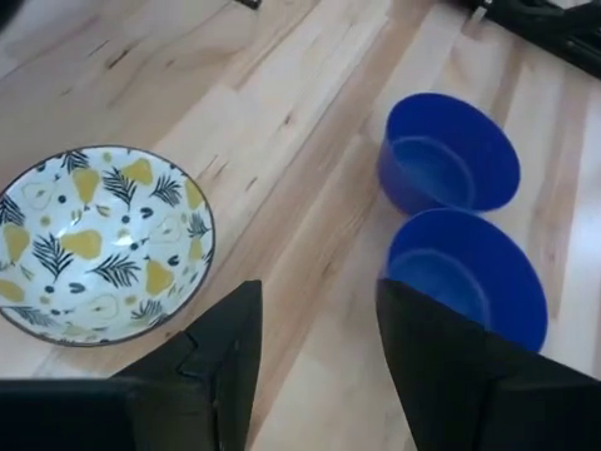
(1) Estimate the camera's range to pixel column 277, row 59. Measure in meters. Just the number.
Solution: 0.40
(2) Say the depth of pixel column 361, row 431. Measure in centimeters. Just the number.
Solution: 26
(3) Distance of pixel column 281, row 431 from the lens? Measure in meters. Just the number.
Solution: 0.25
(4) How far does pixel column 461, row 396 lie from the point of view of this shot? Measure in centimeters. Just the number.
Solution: 7
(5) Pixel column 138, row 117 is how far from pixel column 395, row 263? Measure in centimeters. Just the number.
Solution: 24
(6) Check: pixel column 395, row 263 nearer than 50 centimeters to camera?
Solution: yes
